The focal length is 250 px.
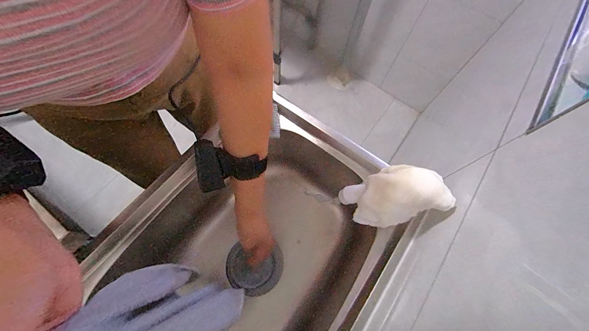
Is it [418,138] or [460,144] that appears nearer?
[460,144]

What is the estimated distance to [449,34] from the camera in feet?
3.452

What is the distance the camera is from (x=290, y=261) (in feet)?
1.717

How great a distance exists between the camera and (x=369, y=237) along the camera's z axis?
1.609 ft

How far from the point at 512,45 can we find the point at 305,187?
92.8cm

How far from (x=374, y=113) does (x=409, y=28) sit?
46.1 cm

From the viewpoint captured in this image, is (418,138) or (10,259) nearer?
(10,259)

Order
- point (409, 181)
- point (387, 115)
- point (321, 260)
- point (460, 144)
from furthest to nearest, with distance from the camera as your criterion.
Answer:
1. point (387, 115)
2. point (460, 144)
3. point (321, 260)
4. point (409, 181)

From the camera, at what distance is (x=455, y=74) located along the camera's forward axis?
111.3 centimetres

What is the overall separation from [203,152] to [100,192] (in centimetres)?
98.6

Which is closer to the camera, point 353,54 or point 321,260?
point 321,260

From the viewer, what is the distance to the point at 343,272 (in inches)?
19.57

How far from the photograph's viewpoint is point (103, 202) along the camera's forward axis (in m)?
1.052

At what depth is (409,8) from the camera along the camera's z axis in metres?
1.024

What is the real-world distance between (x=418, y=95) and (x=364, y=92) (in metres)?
0.297

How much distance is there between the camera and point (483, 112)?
41.00 inches

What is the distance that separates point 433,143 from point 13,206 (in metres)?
1.421

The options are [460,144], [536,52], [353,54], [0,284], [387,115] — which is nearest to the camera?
[0,284]

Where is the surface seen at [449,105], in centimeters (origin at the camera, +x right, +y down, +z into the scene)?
(71.6, -27.8, 117.9)

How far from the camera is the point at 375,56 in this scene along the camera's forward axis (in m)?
1.299

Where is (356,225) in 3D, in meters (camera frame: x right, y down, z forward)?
(0.123, 0.120, 0.507)

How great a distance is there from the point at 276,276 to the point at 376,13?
115.0 centimetres

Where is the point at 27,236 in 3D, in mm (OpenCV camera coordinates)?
(-221, 59, 211)
